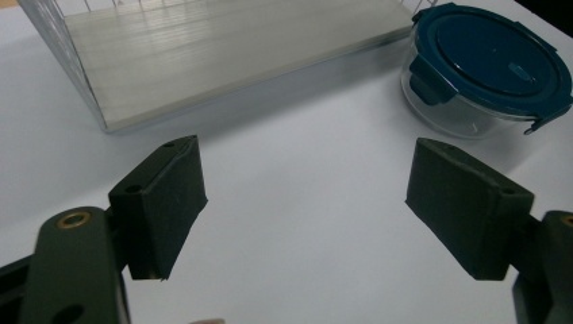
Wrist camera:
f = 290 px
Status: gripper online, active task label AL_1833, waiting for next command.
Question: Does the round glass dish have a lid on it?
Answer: Yes, a blue lid is fitted on top of it.

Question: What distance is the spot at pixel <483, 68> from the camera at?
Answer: 257 mm

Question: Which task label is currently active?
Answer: The active task label is AL_1833.

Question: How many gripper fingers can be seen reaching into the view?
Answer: Two fingers

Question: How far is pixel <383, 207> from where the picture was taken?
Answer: 255 mm

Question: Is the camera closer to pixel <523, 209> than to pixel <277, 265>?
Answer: yes

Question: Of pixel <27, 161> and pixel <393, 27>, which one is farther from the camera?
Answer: pixel <393, 27>

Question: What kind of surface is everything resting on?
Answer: A plain white surface

